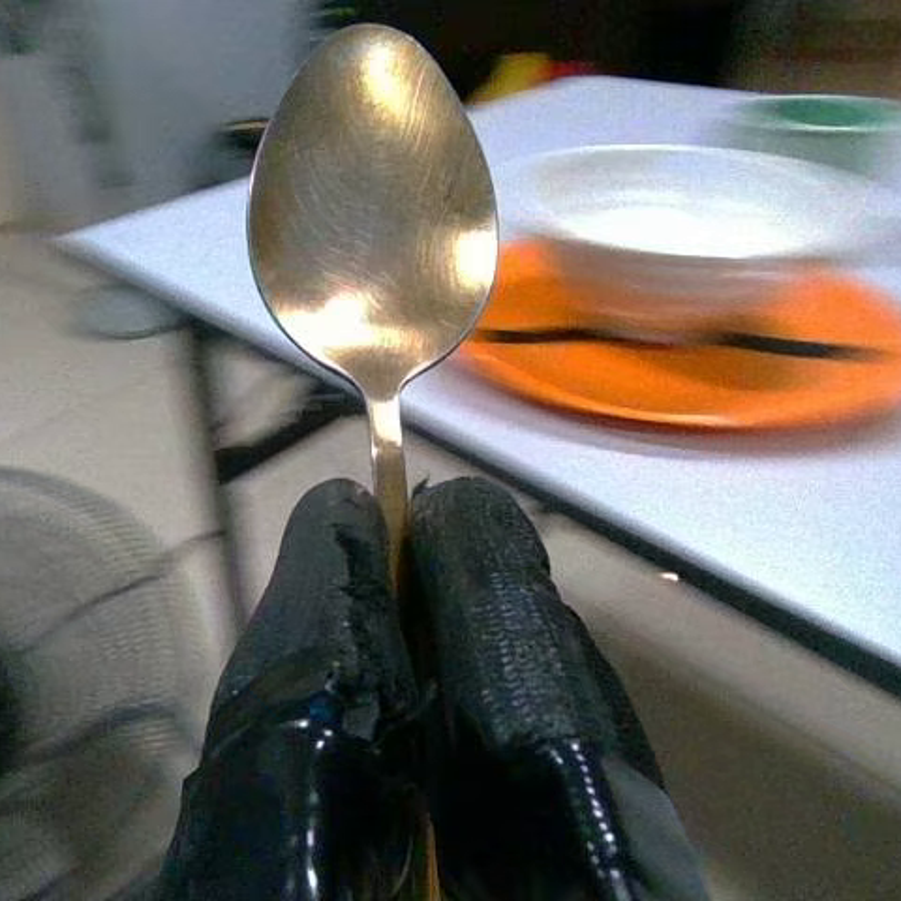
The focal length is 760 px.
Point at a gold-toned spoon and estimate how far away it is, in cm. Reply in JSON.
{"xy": [372, 207], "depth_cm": 12.3}
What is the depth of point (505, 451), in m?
0.308
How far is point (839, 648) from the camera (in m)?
0.227
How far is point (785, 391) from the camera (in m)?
0.303
